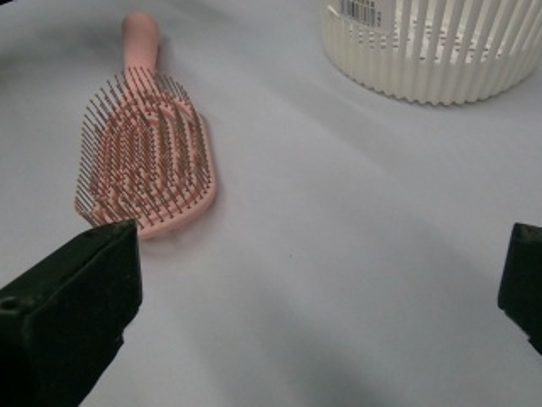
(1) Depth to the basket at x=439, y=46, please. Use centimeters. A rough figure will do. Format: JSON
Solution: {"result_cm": 19}
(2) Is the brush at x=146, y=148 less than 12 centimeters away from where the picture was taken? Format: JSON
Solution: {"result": false}
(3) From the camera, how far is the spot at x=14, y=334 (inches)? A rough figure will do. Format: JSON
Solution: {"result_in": 2}
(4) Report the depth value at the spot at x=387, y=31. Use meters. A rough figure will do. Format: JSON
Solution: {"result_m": 0.20}
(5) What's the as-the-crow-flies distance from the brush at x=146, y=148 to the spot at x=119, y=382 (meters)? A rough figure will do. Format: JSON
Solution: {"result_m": 0.13}
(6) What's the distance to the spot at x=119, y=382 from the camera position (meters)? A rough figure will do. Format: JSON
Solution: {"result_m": 0.16}
